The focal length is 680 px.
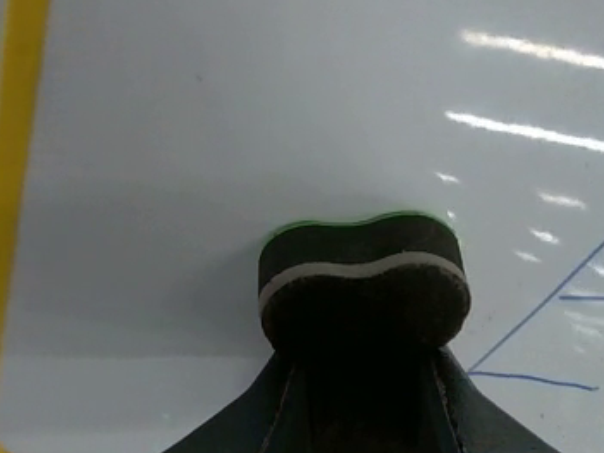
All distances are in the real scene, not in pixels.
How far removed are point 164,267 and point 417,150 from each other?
55mm

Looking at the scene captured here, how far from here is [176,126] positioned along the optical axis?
0.401 feet

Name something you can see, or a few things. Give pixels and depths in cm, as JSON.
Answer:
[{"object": "small dark felt eraser", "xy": [362, 283], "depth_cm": 11.8}]

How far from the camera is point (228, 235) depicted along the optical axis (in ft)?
0.439

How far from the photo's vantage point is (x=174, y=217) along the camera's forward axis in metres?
0.132

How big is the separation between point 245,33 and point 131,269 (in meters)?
0.053

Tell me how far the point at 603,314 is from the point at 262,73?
0.316 ft

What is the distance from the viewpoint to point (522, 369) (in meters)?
0.162

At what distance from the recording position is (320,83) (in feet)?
0.383

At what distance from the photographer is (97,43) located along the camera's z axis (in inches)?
4.66

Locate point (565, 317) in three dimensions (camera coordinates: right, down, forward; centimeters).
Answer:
(6.2, 2.1, 15.2)

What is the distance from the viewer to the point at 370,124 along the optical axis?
4.78 inches

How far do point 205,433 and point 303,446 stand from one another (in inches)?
1.01

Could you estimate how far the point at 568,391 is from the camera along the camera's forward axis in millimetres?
161

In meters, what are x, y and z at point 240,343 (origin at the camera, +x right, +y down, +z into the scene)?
(-0.013, 0.026, 0.149)
